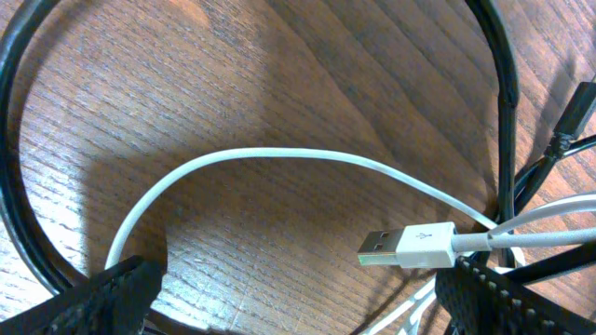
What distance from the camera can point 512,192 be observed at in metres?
0.127

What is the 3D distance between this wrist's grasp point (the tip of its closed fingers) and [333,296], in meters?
0.031

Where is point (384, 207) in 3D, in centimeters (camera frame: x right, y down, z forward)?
(3.3, 1.6, 11.8)

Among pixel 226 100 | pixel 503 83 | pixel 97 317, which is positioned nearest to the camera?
pixel 97 317

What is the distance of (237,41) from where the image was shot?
95 millimetres

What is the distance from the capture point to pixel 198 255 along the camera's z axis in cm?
10.2

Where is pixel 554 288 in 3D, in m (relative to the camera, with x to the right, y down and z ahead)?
(0.126, 0.060, 0.149)

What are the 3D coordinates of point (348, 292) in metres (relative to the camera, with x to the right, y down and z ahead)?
(0.019, 0.049, 0.119)

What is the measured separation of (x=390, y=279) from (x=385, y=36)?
0.309ft

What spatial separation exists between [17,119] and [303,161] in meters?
0.084

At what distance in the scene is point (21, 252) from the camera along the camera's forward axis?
0.287 ft

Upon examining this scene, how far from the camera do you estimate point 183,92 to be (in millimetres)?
94

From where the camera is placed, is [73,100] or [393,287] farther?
[393,287]

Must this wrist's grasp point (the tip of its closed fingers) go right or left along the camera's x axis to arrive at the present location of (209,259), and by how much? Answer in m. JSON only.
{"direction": "left", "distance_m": 0.030}

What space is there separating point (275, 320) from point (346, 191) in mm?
55

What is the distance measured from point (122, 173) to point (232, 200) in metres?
0.034

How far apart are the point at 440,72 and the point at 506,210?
2.61 inches

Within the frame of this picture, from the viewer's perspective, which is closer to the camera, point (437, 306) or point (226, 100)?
point (226, 100)

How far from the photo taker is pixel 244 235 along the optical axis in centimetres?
10.5

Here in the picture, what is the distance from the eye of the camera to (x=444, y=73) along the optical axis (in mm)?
116

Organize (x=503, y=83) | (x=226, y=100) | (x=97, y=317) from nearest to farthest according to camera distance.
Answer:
(x=97, y=317) < (x=226, y=100) < (x=503, y=83)

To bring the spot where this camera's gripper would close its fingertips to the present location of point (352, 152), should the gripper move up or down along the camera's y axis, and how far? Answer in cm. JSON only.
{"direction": "up", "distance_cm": 3.9}

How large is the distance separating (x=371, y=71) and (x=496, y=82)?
57 mm

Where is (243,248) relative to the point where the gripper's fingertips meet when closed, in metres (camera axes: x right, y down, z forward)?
(-0.019, -0.005, 0.010)

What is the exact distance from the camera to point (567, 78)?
132 millimetres

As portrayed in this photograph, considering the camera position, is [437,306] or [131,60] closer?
[131,60]

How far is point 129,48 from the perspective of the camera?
3.47 inches
